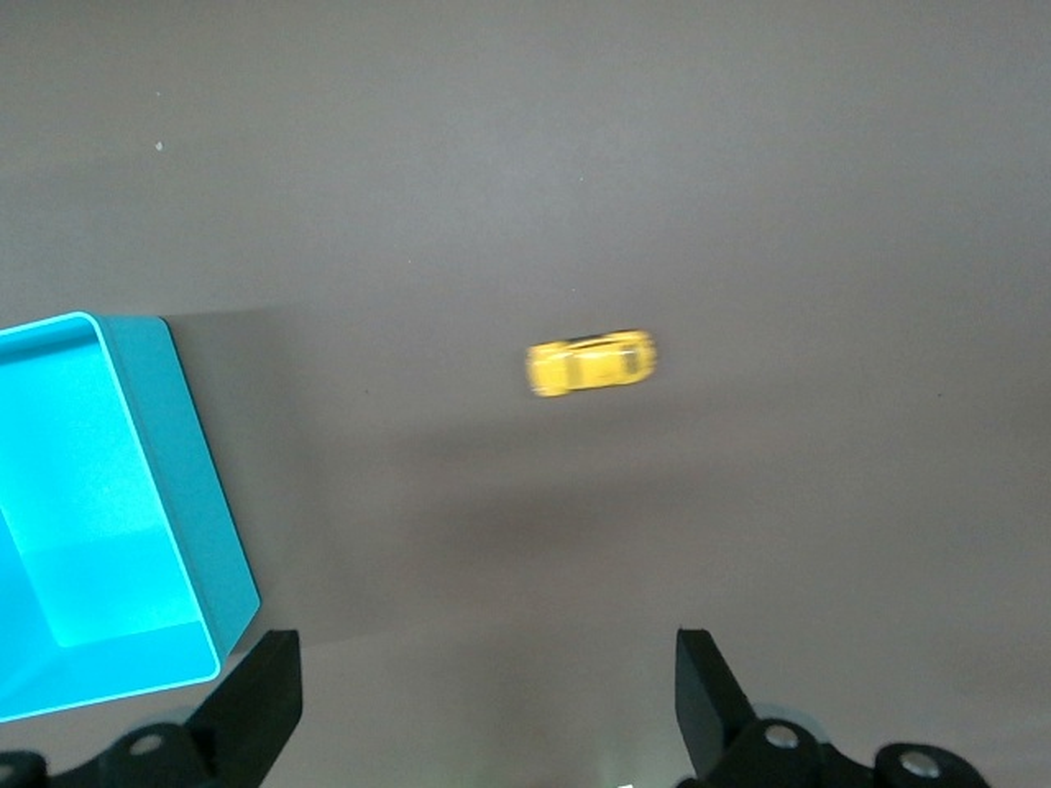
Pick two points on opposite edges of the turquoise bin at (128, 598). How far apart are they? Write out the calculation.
Physical size ~ 32.8 cm
Edges: (129, 317), (129, 695)
Size in the image = 695 - 317 = 378 px
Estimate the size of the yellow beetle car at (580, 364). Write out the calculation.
Physical size ~ 11.6 cm
Edges: (527, 373), (654, 352)
Size in the image = sqrt((654 - 527)**2 + (373 - 352)**2) = 129 px
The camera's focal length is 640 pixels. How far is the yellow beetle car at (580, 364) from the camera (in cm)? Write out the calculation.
Distance from the camera = focal length * physical size / size in the image = 640 * 11.6 / 129 = 57.6 cm
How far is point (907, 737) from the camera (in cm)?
65.5
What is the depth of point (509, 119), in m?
0.536
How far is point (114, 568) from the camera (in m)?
0.625
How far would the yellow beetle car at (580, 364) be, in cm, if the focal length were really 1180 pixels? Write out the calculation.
Distance from the camera = focal length * physical size / size in the image = 1180 * 11.6 / 129 = 106.1 cm
